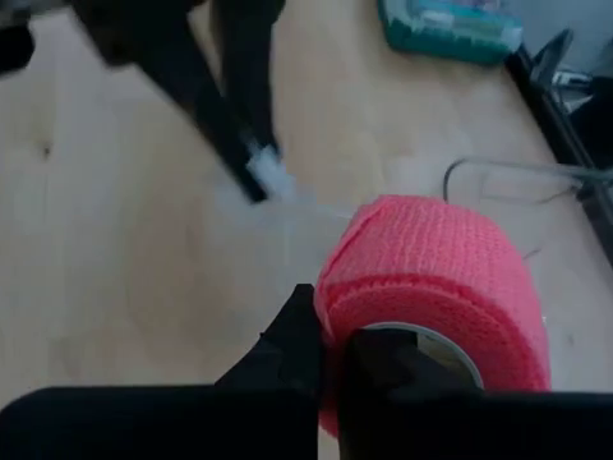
Prompt: Of the point at x=515, y=139 and the point at x=391, y=316, is the latter farther from the camera?
Response: No

Prompt: What is the Euclidean distance between the point at x=540, y=178 and the point at x=391, y=316, in m? Roughly is fine. Leave out the unit.
Response: 0.41

Prompt: How far off is the point at x=540, y=178 from whoever took this picture, in m? Roughly is fine. Leave out the unit.
Response: 0.43

Prompt: Of the two, the point at x=354, y=329 and the point at x=69, y=198, which one is farther back?
Response: point at x=69, y=198

Prompt: Calculate the distance from the point at x=554, y=239 to the point at x=556, y=289. Give it in m. Roughly is fine. Leave out the unit.
Response: 0.05

